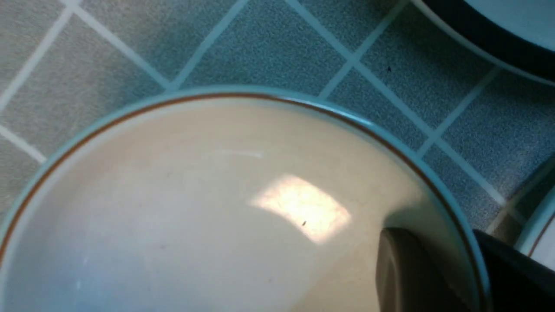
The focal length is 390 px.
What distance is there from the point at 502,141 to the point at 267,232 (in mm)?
85

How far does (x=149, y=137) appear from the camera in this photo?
0.332 feet

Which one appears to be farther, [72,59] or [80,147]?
[72,59]

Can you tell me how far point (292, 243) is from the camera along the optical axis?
0.123m

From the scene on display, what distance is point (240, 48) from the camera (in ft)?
0.408

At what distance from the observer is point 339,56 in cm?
12.6

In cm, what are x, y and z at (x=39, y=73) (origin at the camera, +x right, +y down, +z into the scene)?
(-7.5, -2.7, 12.3)

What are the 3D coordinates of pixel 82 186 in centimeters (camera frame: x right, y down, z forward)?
(-5.2, 0.7, 10.5)

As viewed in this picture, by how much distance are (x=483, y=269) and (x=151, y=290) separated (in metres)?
0.094

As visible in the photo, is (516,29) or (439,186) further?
(439,186)

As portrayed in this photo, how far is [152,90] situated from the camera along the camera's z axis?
12.5 cm

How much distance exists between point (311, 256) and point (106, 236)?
0.062m

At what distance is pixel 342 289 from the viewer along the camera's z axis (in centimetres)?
12.5

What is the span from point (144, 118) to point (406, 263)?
0.072 metres

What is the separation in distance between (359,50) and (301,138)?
0.042 metres

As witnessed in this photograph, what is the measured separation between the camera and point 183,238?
4.74 inches

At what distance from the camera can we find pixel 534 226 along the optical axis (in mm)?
122

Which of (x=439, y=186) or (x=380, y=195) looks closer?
(x=380, y=195)

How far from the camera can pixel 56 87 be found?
12.4 centimetres

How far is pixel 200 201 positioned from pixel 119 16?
62mm

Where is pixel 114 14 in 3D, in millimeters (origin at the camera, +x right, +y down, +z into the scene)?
(-51, -45, 121)
